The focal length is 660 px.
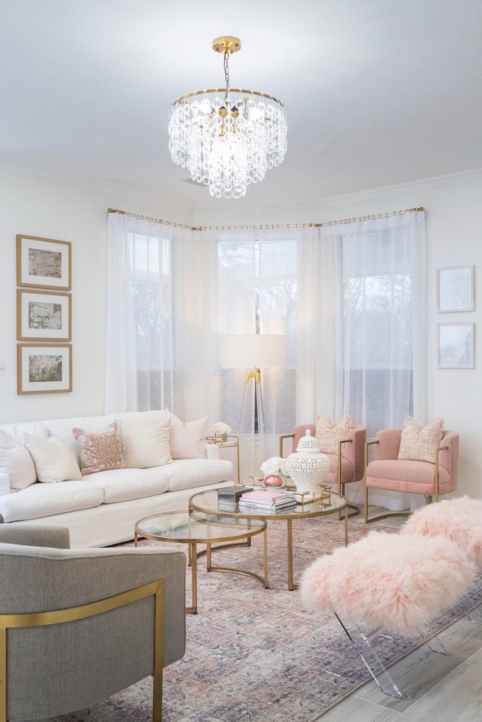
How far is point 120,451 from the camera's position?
16.7 ft

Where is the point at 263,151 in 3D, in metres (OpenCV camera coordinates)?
(0.13, -1.14, 3.59)

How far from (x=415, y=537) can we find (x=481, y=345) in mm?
2919

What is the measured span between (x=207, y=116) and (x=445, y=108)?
1631 mm

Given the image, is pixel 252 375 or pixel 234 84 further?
pixel 252 375

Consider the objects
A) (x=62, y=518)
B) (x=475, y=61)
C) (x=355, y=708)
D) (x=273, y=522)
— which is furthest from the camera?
(x=273, y=522)

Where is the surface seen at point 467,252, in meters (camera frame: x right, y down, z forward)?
(1.93, -0.92, 5.60)

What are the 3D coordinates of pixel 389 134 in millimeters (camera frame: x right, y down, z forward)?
(1045, -1599, 4633)

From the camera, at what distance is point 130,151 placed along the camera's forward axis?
4.98 metres

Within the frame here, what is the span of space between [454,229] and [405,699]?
4178 millimetres

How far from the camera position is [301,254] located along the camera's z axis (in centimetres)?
645

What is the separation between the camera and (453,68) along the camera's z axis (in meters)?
3.56

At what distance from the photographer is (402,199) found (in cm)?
600

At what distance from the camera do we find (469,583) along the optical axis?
2756 millimetres

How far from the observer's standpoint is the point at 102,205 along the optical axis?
5.80 meters

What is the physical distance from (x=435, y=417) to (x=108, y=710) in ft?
13.3

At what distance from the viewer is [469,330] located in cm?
555

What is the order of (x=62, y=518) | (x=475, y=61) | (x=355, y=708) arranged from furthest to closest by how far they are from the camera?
1. (x=62, y=518)
2. (x=475, y=61)
3. (x=355, y=708)

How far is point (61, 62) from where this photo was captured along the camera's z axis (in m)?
3.49

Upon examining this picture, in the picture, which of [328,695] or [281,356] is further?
[281,356]

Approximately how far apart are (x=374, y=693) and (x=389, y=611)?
1.24ft

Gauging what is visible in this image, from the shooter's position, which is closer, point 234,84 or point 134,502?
point 234,84

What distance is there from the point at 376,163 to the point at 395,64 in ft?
5.89
